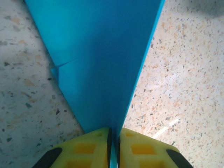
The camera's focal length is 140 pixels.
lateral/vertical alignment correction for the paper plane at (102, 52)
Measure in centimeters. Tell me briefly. Correction is 0.8 cm left and 5.2 cm up.
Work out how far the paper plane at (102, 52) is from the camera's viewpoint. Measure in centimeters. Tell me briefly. About 8.4 cm from the camera.
